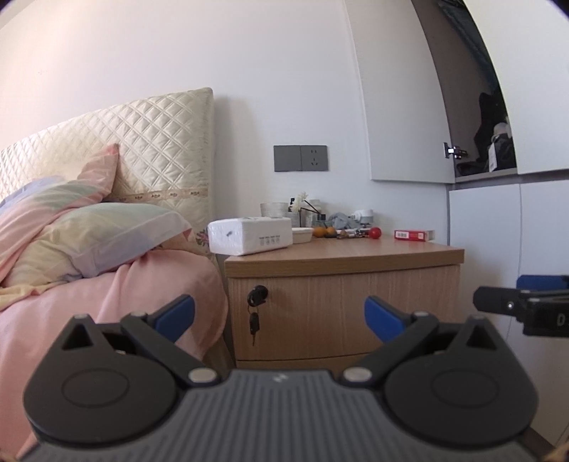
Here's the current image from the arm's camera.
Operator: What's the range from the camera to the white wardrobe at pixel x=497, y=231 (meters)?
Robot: 0.580 meters
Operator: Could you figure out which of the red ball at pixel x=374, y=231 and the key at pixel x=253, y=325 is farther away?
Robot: The red ball
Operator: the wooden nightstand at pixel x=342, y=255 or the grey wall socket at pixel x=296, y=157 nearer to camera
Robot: The wooden nightstand
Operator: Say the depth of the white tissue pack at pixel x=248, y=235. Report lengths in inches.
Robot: 16.4 inches
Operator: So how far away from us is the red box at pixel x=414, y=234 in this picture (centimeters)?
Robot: 52.9 centimeters
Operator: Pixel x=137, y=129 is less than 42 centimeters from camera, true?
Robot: No
